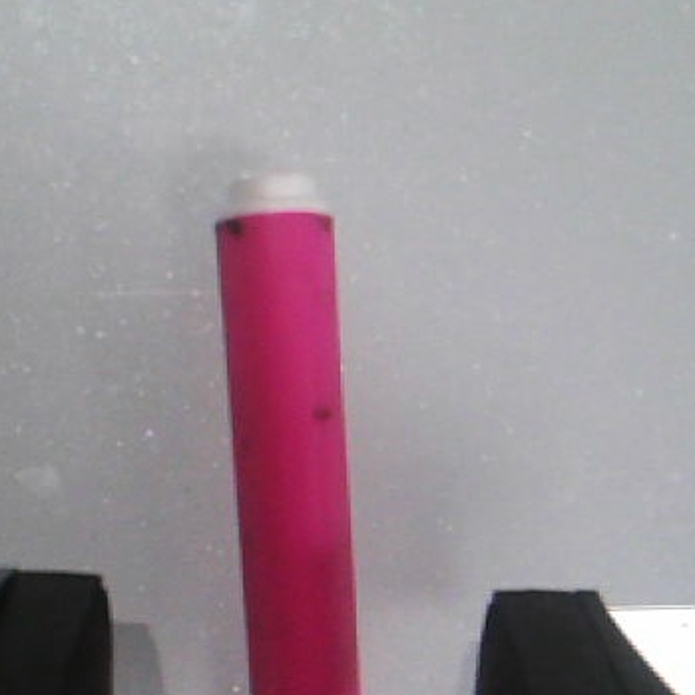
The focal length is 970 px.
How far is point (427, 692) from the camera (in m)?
0.15
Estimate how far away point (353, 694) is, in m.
0.13
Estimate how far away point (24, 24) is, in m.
0.14
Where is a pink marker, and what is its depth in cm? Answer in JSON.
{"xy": [275, 241], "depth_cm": 12.4}
